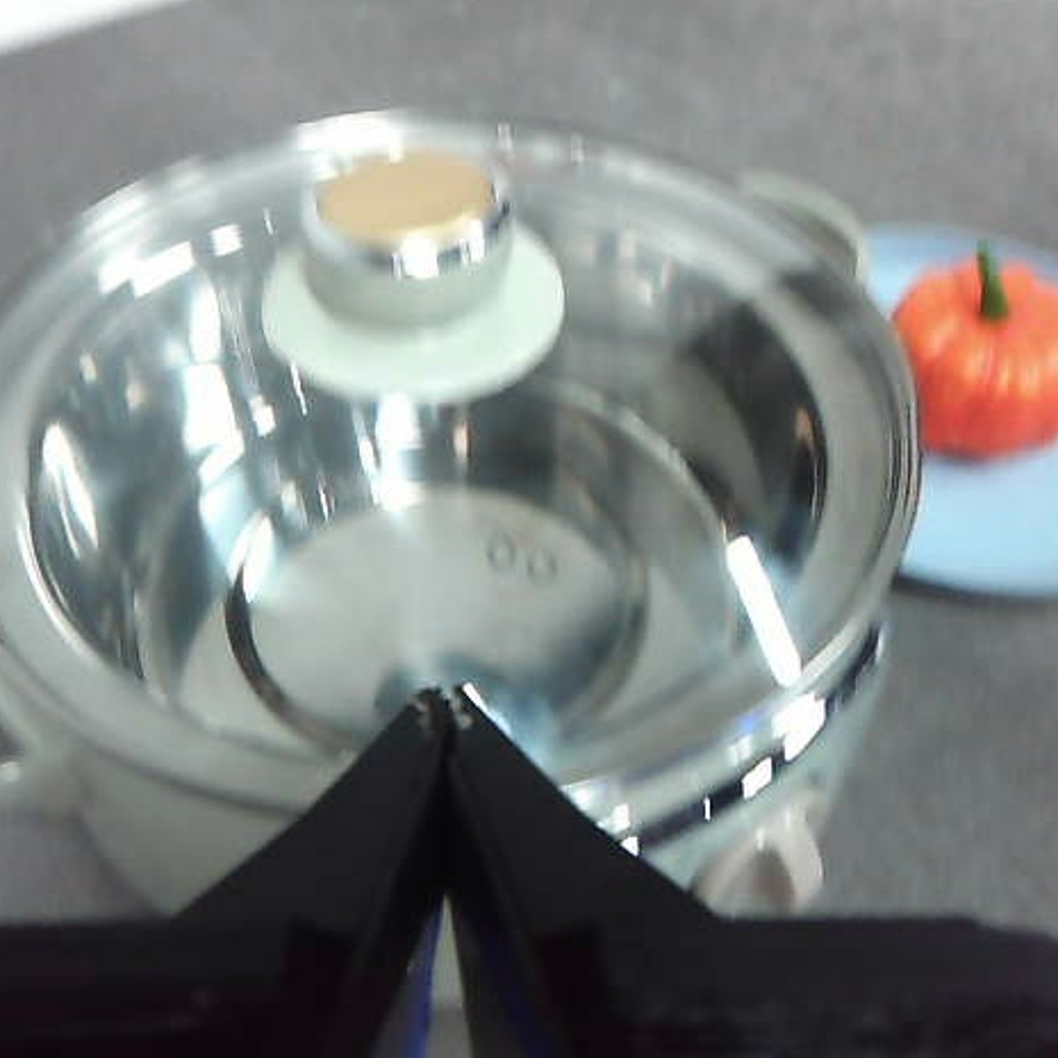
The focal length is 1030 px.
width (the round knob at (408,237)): 4.3cm
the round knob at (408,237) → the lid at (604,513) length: 15.6cm
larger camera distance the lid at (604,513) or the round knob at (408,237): the lid
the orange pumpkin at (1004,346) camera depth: 37.9cm
